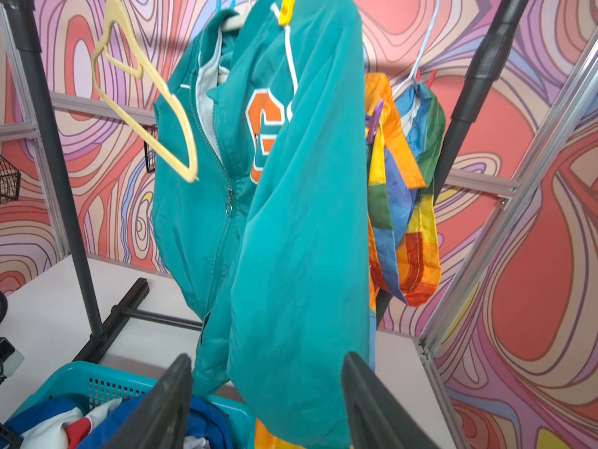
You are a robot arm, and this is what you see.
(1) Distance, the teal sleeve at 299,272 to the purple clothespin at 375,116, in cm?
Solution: The distance is about 14.7 cm.
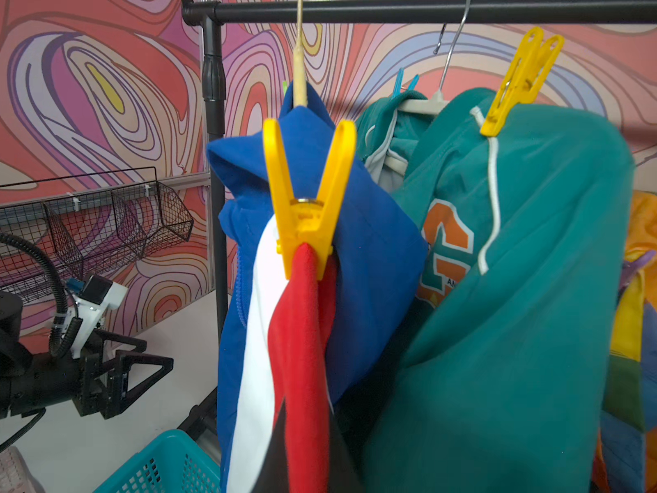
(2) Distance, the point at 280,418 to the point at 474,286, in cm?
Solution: The distance is about 14.3 cm.
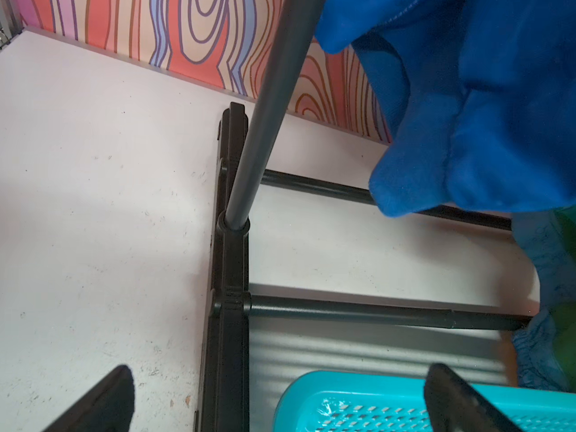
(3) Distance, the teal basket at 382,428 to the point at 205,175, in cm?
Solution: The distance is about 30.7 cm.
